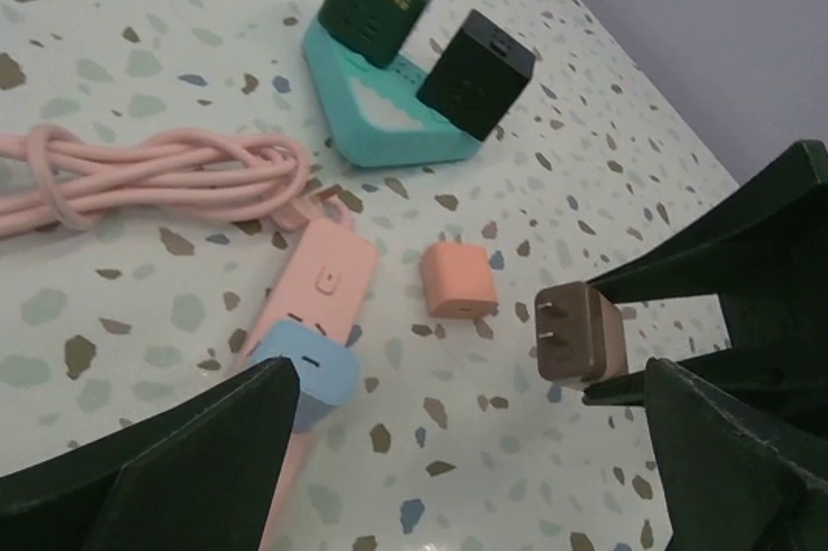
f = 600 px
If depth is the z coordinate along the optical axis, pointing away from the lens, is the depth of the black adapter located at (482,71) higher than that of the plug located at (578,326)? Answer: yes
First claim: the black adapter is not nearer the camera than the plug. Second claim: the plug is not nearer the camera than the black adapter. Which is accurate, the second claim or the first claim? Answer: the first claim
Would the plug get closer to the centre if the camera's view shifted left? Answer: no
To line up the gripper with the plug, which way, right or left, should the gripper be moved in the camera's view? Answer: right
